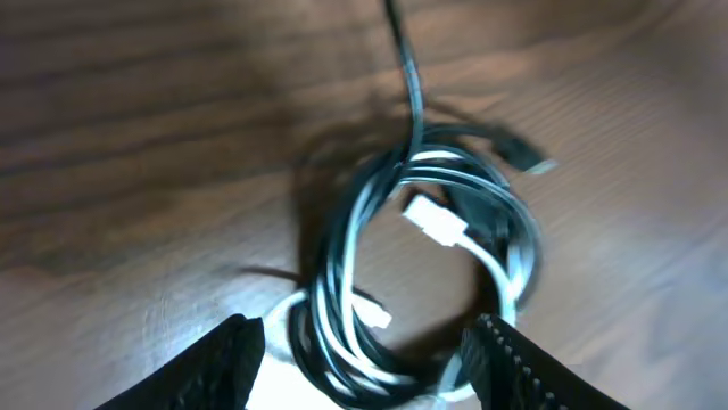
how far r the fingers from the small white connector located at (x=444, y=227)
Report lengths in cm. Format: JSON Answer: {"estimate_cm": 8.7}
